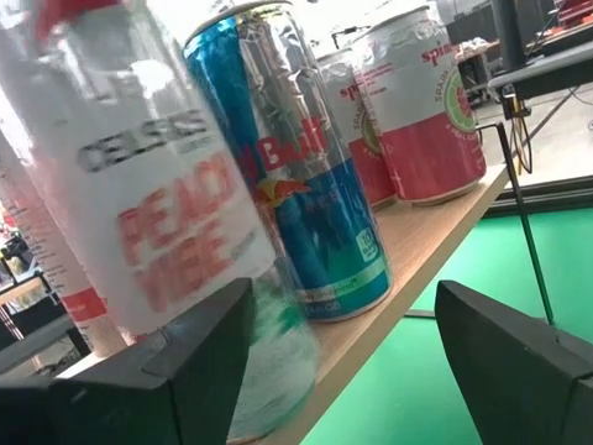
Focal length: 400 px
[request] To bring the pink-labelled can at (x=408, y=78) within the gripper's grasp, should the gripper travel toward the camera image's right side?
[reply] yes
[request] If a scanner read this picture from top to bottom, which of the silver-and-red beverage can at (x=17, y=195) or the pink-labelled can at (x=408, y=78) would get scanned last?
[reply] the silver-and-red beverage can
[request] Which is horizontally closer to the left edge of the image, the silver-and-blue beverage can at (x=251, y=62) or the silver-and-red beverage can at (x=17, y=195)?
[reply] the silver-and-red beverage can
[request] If my eyes are on the silver-and-red beverage can at (x=17, y=195) and I'm where the camera is, should I glance left or right to spot the pink-labelled can at (x=408, y=78)?
[reply] right
[request] If this scene were split into depth-ordered layers for compositing, would the layer for the silver-and-blue beverage can at (x=251, y=62) sit below the layer for the pink-labelled can at (x=408, y=78)?
[reply] no
